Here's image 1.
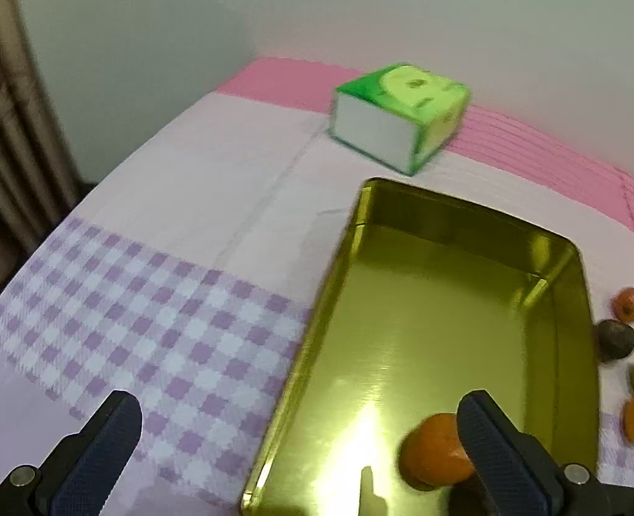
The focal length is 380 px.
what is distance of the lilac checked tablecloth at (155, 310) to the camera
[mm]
238 millimetres.
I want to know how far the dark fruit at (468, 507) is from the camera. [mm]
167 millimetres.
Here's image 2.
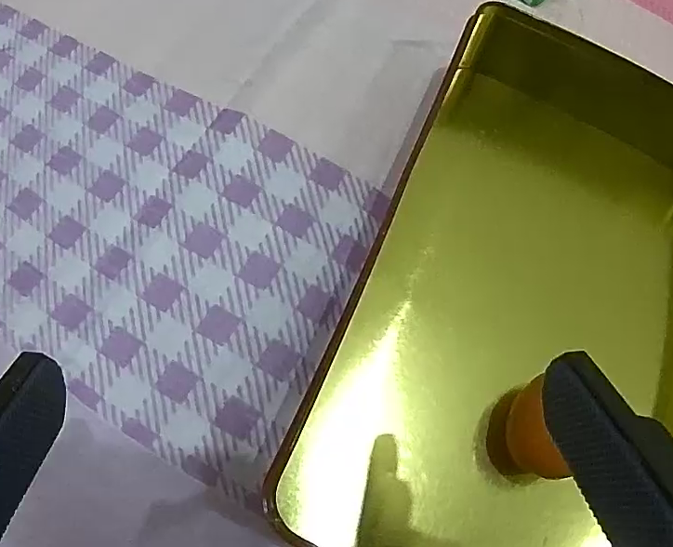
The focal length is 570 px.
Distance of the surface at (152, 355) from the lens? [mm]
200 millimetres.
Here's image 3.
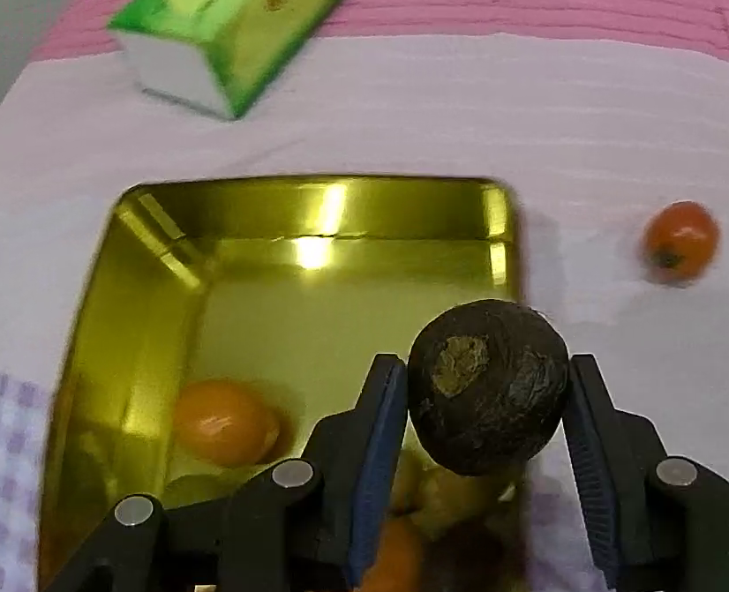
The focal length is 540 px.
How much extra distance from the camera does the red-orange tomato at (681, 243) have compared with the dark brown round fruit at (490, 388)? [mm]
83 millimetres.
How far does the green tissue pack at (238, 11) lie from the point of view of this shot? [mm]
256 millimetres.
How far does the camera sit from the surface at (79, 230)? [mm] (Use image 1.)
281 millimetres.
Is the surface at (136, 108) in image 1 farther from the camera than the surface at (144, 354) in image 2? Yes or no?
Yes.
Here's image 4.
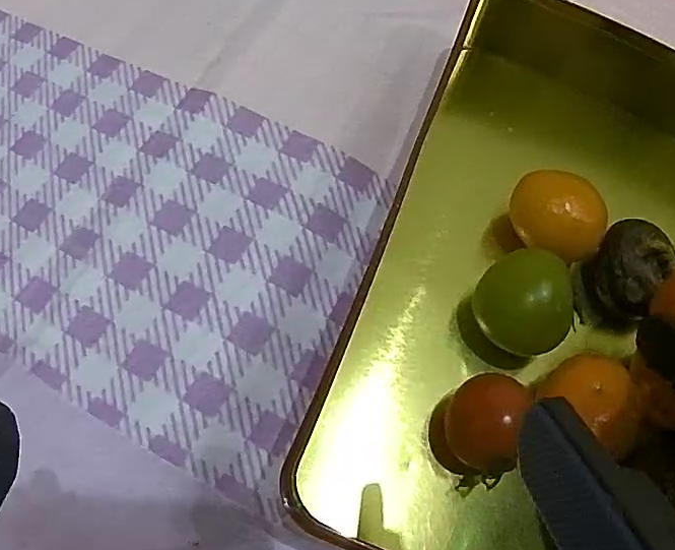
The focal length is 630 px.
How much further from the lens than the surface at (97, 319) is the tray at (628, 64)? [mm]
50 millimetres.
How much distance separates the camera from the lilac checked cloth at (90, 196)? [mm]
229 millimetres.
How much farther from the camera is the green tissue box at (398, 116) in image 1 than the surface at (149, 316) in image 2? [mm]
109 millimetres.
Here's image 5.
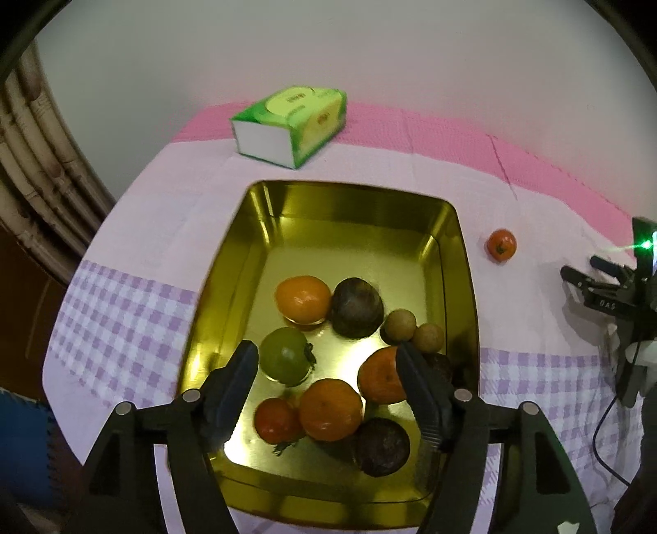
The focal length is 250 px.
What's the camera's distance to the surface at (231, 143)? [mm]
315 millimetres.
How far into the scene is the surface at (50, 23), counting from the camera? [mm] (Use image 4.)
265 millimetres.
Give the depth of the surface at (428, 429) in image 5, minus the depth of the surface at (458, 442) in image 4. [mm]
-123 millimetres.
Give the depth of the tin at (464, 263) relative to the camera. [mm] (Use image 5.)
160 millimetres.
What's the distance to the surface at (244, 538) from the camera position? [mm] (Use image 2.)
181 millimetres.
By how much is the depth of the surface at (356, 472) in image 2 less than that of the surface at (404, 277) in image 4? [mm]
38 millimetres.
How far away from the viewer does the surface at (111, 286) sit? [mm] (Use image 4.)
216 millimetres.
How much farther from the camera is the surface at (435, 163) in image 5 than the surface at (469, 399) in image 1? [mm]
190 millimetres.
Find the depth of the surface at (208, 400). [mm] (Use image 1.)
201 millimetres.
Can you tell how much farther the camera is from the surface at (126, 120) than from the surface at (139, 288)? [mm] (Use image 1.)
483 millimetres.
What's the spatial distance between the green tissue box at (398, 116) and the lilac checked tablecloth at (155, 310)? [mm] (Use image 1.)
254 millimetres.
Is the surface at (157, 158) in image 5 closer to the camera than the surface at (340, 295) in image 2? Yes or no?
No.
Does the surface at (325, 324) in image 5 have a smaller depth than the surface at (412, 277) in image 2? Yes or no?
Yes.
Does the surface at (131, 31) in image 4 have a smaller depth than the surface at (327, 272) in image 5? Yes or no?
No.
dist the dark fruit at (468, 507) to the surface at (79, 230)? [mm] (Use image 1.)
355 millimetres.
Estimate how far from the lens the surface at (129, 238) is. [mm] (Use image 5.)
234 millimetres.
